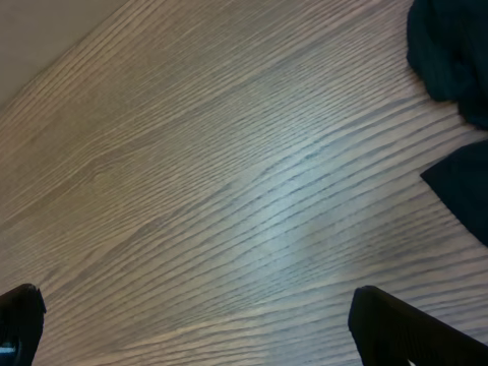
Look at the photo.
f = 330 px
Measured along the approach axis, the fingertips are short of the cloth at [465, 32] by 19.5 cm.
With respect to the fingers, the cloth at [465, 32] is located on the right.
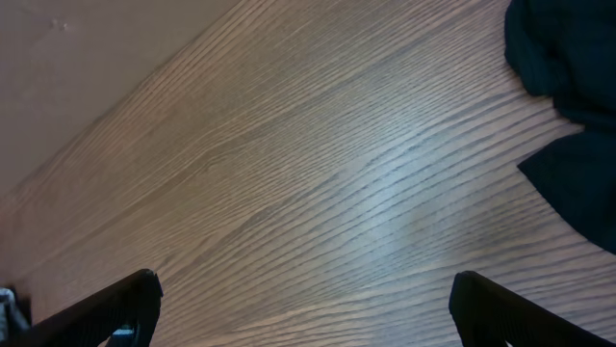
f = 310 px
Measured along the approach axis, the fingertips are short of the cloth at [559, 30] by 19.7 cm.
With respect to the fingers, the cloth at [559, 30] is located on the right.
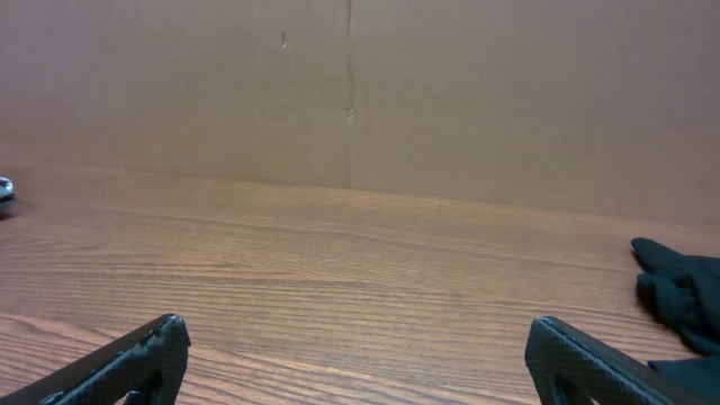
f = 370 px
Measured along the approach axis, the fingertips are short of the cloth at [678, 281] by 22.0 cm.
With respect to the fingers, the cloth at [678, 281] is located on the right.
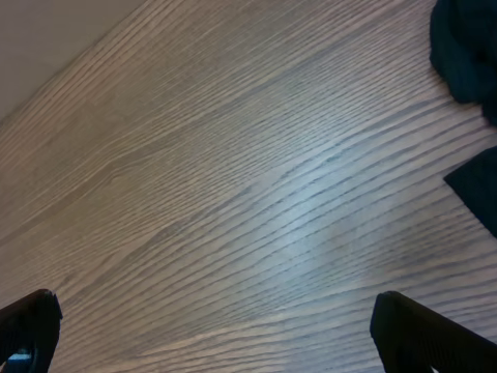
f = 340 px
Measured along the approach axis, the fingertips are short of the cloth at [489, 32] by 19.7 cm.
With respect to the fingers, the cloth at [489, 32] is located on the right.
